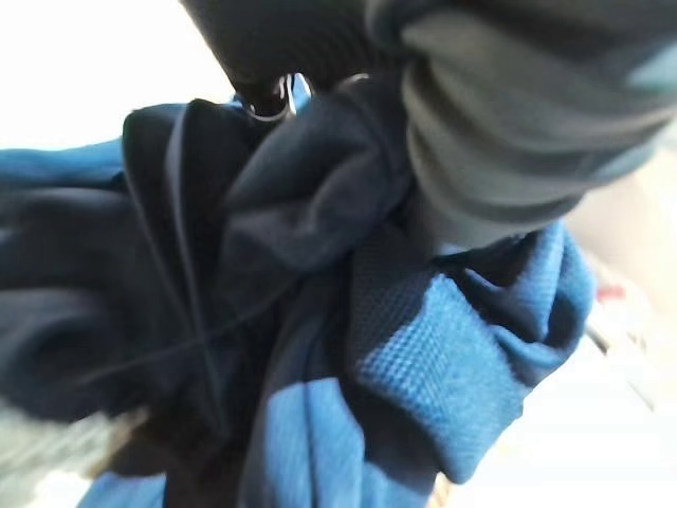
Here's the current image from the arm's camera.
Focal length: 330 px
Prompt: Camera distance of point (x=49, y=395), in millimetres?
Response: 89 millimetres

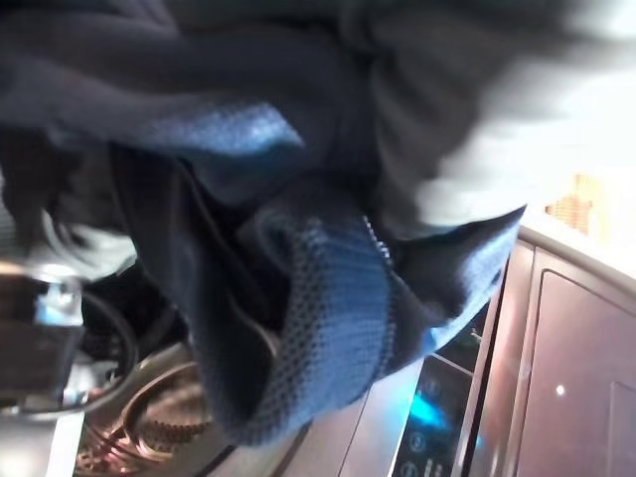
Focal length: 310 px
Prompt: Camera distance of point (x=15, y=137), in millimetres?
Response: 107 millimetres

